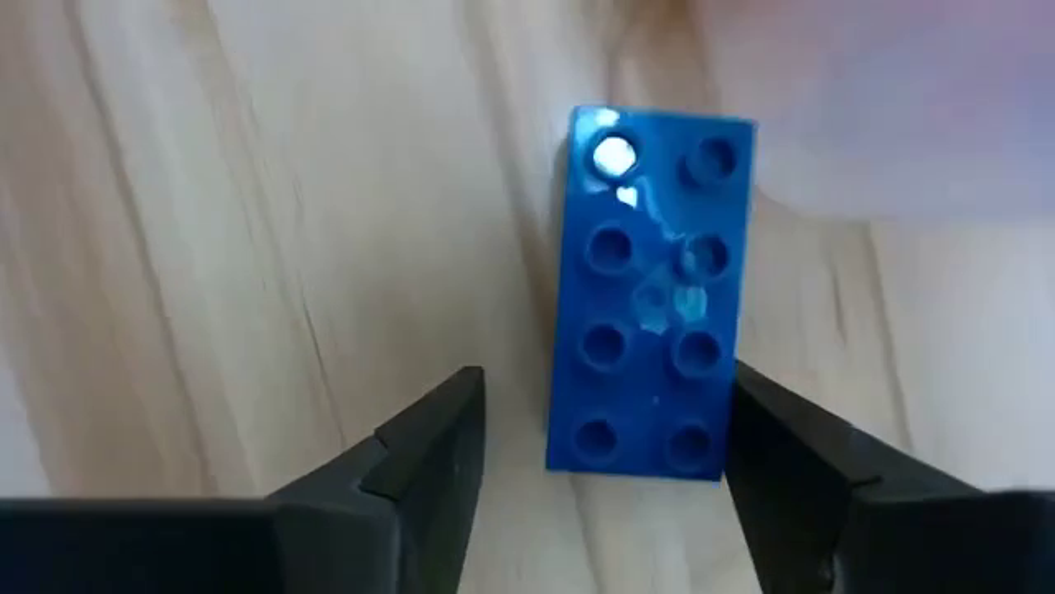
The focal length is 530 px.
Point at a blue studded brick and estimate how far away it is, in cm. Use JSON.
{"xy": [655, 297], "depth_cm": 9.1}
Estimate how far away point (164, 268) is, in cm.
11.7
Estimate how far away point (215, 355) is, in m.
0.118
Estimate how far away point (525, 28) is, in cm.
11.2
